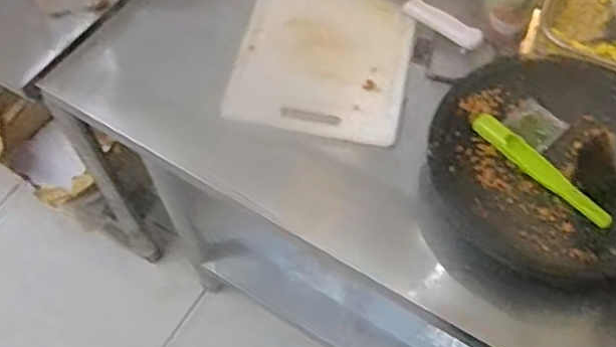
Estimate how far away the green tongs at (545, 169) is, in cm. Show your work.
Endpoints: (476, 116), (607, 229)
Actual size ≈ 22.5 cm
Apparent size = √((607 − 476)² + (229 − 116)²) = 173 px
Focal length ≈ 660 px
Distance from the camera = focal length × actual size / apparent size = 660 × 22.5 / 173 = 85.8 cm
